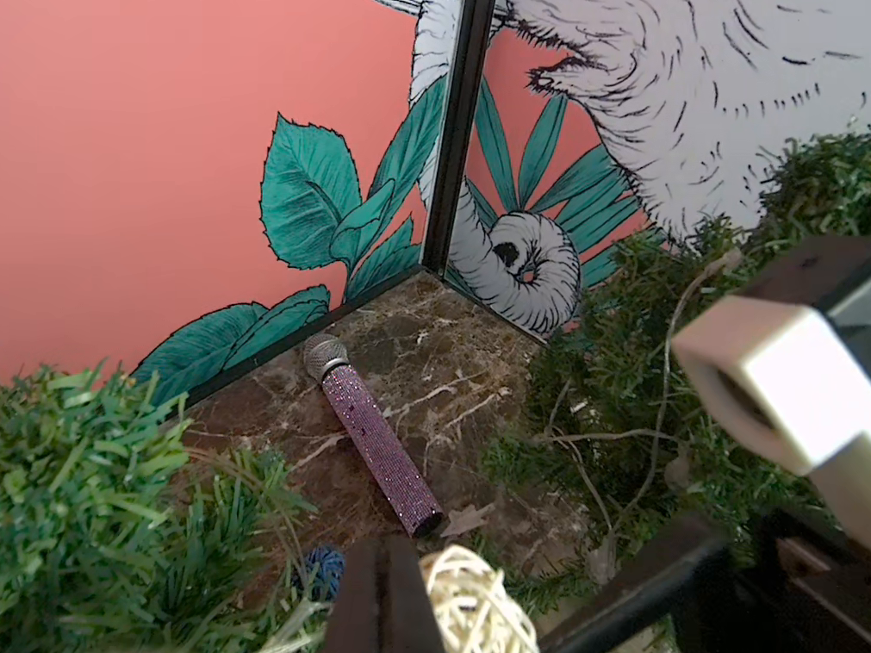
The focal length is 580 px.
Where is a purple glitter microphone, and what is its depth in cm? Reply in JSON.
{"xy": [398, 477], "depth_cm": 55.0}
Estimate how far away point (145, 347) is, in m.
0.612
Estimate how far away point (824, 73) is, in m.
0.535
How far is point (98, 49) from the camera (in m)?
0.464
